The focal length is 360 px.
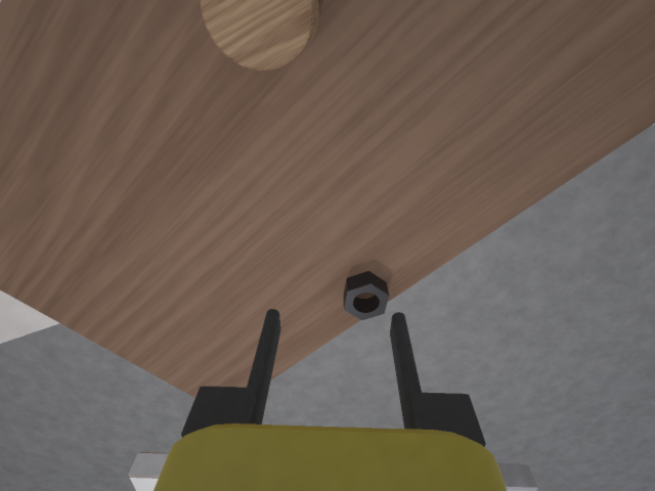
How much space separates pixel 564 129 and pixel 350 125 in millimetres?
161

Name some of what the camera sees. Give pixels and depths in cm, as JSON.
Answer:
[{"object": "cylinder", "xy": [261, 30], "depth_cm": 16.2}, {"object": "nut", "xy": [368, 304], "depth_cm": 35.0}]

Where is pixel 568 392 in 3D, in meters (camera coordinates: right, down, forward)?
(1.019, 0.621, 1.522)

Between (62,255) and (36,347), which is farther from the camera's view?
(36,347)

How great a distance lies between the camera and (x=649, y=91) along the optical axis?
0.257 meters

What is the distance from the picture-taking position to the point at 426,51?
245mm

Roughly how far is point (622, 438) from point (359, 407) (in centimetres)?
128.0

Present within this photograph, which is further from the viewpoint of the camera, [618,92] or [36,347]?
[36,347]

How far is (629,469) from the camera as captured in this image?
1.844 meters

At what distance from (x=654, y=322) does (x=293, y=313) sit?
1.567 meters

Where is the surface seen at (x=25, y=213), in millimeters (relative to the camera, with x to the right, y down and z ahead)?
(-255, -27, 310)

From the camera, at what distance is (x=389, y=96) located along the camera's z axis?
26.0 cm

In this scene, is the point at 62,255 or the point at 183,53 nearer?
the point at 183,53

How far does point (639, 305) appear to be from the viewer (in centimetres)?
127.0

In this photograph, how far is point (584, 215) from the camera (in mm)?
1085

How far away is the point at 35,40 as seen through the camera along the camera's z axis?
0.243 metres

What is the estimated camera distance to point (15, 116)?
268 millimetres

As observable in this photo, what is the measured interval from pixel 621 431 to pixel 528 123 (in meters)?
2.087
